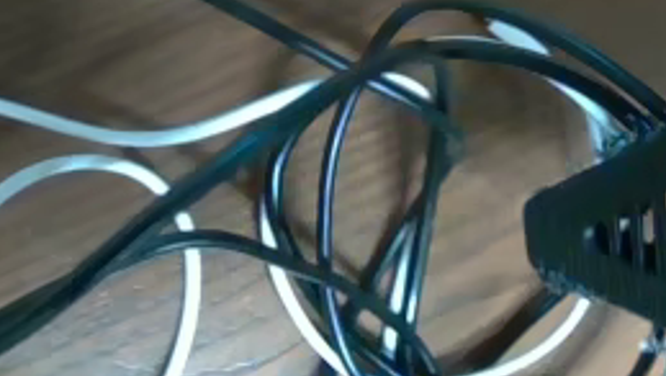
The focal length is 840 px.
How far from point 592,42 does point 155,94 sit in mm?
124

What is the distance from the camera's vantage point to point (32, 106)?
19.5 centimetres

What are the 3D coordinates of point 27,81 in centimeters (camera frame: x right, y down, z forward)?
(-6.8, -2.4, 19.6)

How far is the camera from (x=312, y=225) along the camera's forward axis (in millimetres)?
212

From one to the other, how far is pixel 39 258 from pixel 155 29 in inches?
2.34

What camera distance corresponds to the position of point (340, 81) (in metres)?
0.21

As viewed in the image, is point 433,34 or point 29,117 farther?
point 433,34

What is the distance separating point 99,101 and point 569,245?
0.11m

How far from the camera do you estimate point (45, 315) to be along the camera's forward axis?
188mm

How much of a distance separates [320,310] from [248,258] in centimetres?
2.2

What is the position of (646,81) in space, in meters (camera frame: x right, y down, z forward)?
(0.094, -0.032, 0.244)

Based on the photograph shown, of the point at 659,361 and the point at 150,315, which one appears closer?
the point at 150,315

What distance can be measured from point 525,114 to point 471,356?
6.9 cm

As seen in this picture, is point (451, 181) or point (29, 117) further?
point (451, 181)

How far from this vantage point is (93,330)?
0.20m

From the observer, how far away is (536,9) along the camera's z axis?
0.771 ft

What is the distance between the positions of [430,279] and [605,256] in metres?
0.07

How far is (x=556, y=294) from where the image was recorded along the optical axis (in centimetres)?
22.9

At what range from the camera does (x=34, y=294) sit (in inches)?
7.50

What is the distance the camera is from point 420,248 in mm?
216

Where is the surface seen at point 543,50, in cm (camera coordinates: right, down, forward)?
(5.9, -3.8, 23.2)
